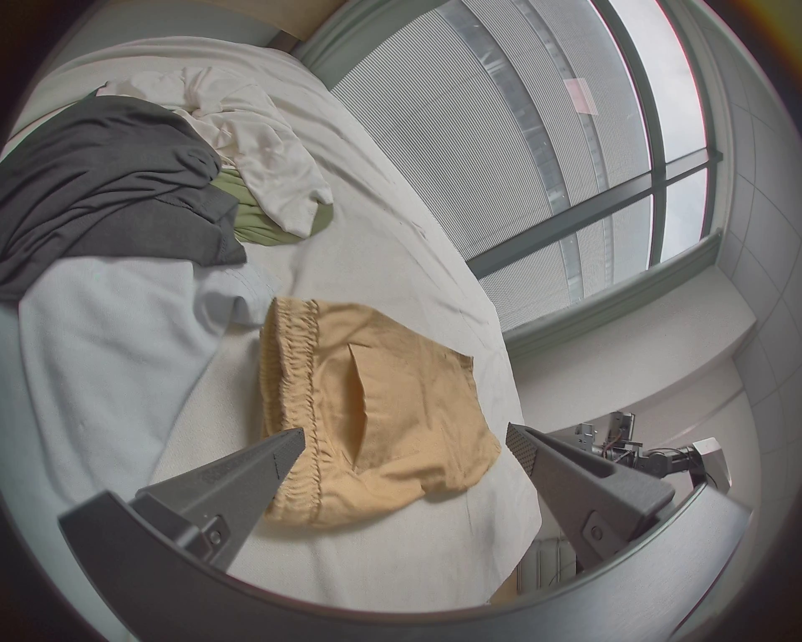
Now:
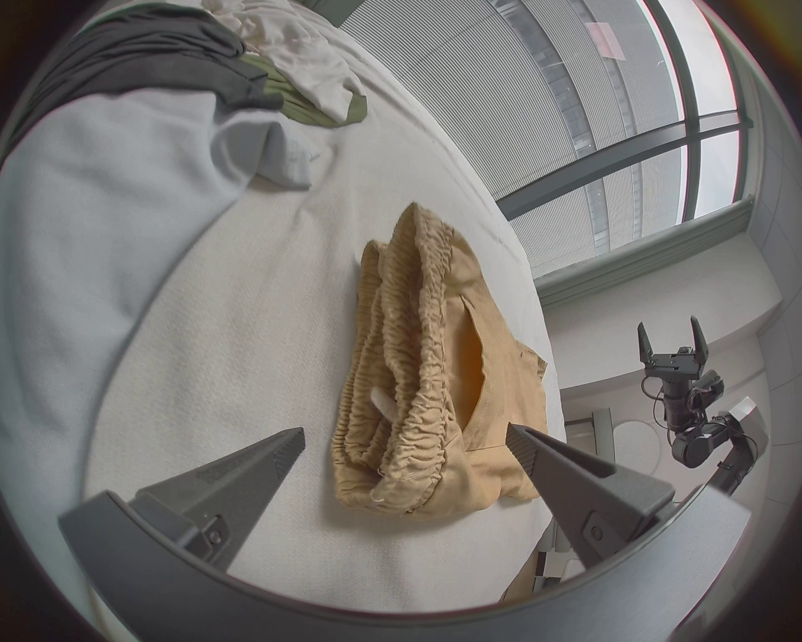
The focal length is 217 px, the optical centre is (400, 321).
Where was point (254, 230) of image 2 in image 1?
[230, 372]
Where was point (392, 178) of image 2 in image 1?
[348, 285]
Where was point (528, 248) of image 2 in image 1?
[503, 299]
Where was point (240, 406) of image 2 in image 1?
hidden
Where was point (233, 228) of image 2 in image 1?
[216, 372]
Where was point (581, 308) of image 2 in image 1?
[557, 354]
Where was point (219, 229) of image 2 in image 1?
[207, 374]
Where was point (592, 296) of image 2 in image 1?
[568, 343]
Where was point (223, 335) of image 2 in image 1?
[217, 447]
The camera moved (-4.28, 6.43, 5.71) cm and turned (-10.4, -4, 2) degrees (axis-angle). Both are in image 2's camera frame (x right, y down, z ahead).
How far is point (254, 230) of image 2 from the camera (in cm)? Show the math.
Match in image 1: (230, 372)
Lens distortion: too large to triangulate
Estimated depth ≈ 9.5 cm
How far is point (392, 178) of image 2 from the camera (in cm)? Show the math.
Match in image 1: (348, 285)
Lens distortion: too large to triangulate
Estimated depth ≈ 21.9 cm
